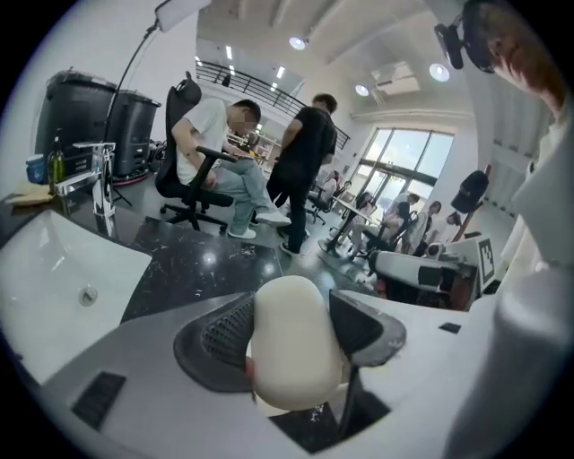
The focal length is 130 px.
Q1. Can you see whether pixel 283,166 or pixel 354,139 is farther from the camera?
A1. Pixel 354,139 sits farther back.

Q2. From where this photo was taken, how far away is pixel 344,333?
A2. 6.7cm, roughly.

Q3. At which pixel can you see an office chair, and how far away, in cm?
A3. 211,151, 60.9cm

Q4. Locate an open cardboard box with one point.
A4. There isn't an open cardboard box in this view.

